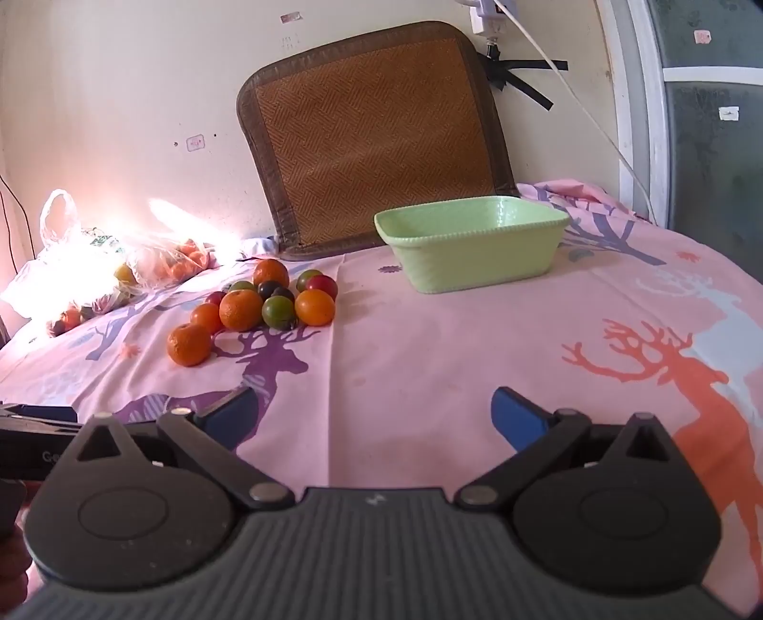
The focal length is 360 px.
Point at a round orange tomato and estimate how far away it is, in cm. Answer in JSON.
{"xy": [314, 306], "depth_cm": 27.9}
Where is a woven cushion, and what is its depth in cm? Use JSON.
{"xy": [356, 128], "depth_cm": 49.5}
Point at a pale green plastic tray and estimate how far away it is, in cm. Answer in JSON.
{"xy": [489, 240], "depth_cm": 26.8}
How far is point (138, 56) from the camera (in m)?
0.417
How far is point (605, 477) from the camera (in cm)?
5.4
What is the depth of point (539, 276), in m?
0.302
